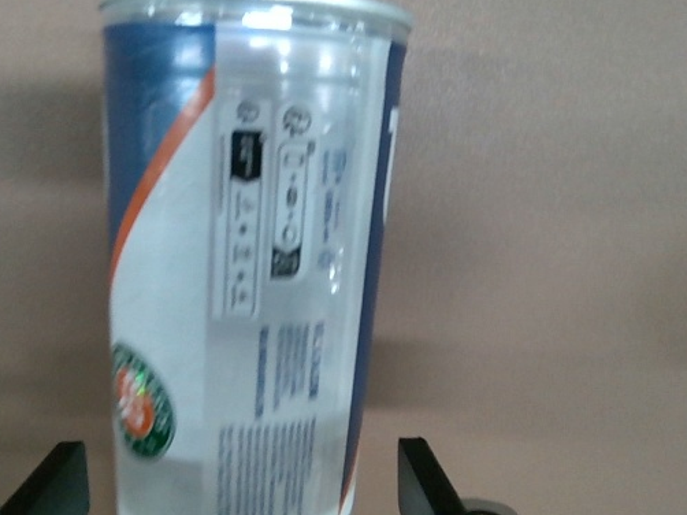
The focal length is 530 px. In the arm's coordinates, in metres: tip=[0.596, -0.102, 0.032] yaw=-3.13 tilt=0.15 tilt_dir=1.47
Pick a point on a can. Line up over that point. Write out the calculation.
Can: pixel (248, 199)
Spot straight below the gripper: (243, 448)
Error right in the image: about 0.006 m
Error up in the image: about 0.083 m
Image right, in the arm's axes = (cos(yaw), sin(yaw)) = (cos(-3.13), sin(-3.13)) = (-1.000, -0.012)
Image up, in the arm's axes = (-sin(yaw), cos(yaw)) = (0.012, -1.000)
Move = error right * image right + error up * image up = 0.006 * (-1.000, -0.012) + 0.083 * (0.012, -1.000) = (-0.005, -0.083) m
Goal = tip + move = (0.596, -0.102) + (-0.005, -0.083) = (0.591, -0.185) m
Distance to move = sqrt((-0.005)^2 + (-0.083)^2) = 0.083 m
Lined up already (within 0.02 m)? 0.083 >= 0.02, so no
